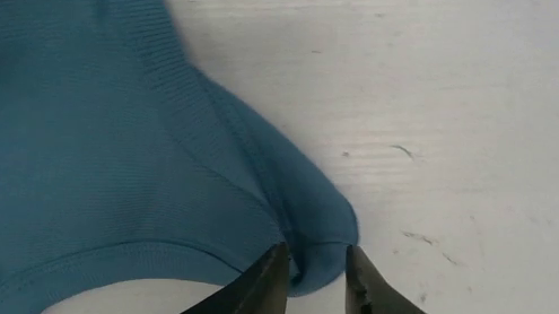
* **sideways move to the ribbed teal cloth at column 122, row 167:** 8.1 centimetres left
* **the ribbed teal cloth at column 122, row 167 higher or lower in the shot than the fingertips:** higher
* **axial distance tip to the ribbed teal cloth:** 4.5 centimetres
